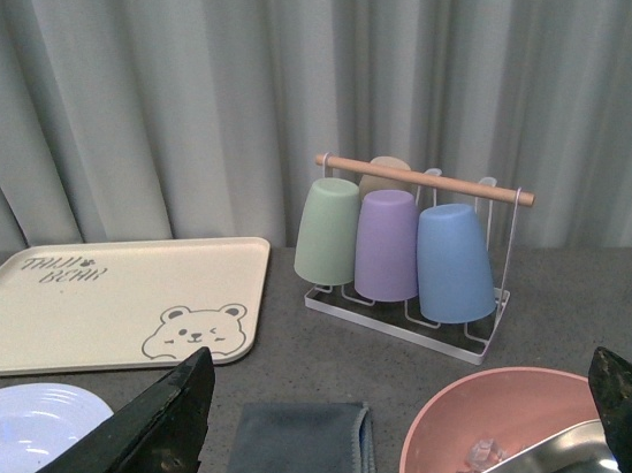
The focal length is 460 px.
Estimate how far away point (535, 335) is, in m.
0.542
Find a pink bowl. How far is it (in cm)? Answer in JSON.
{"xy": [517, 406], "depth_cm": 36.2}
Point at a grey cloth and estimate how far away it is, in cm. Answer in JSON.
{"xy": [302, 463], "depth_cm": 38.7}
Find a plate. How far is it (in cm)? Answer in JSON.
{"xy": [36, 420], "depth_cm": 42.6}
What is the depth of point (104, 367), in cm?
50.0
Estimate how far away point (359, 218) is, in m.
0.500
